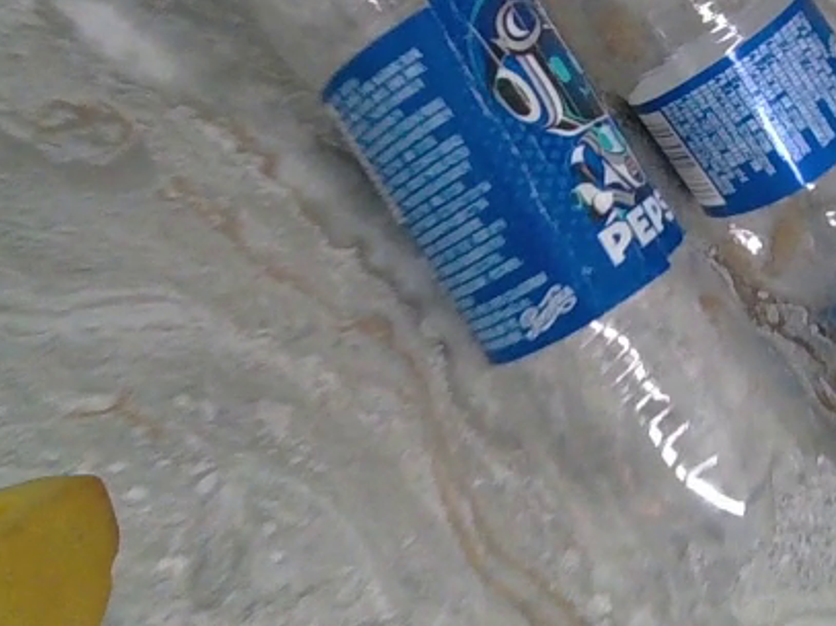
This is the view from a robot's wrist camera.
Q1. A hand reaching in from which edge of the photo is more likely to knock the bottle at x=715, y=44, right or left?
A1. right

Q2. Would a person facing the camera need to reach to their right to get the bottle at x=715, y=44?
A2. no

